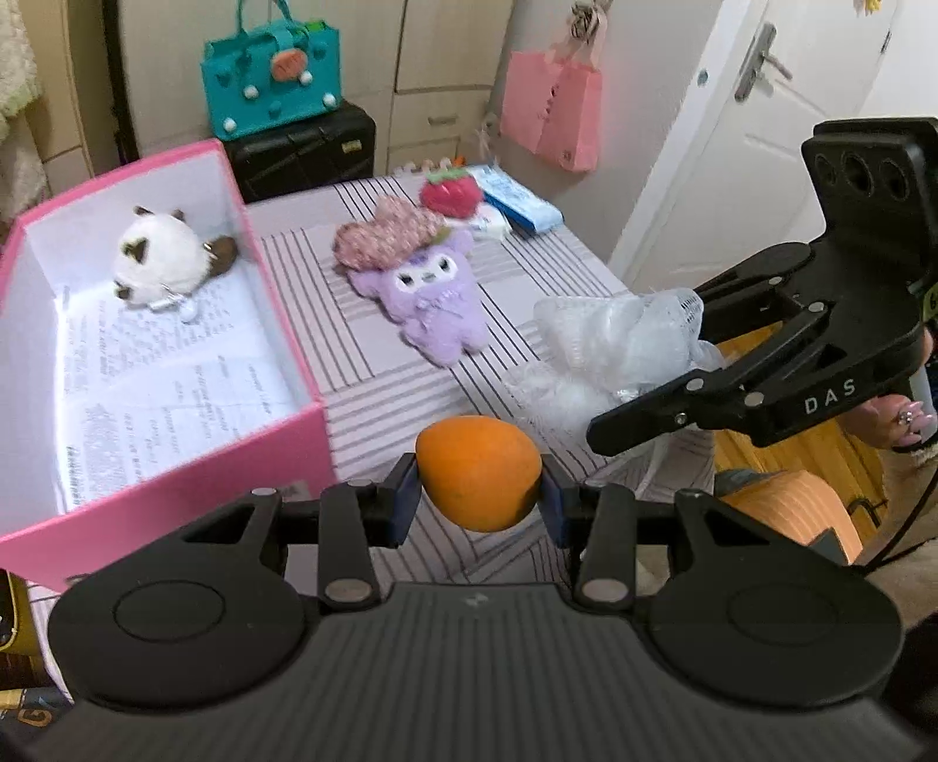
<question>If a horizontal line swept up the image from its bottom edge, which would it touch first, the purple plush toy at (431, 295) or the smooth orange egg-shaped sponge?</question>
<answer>The smooth orange egg-shaped sponge.</answer>
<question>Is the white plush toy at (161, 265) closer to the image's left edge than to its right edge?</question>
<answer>Yes.</answer>
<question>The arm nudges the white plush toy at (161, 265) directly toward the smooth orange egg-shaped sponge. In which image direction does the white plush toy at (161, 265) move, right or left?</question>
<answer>Right.</answer>
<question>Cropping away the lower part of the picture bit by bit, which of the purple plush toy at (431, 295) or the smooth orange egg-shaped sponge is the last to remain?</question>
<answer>The purple plush toy.</answer>
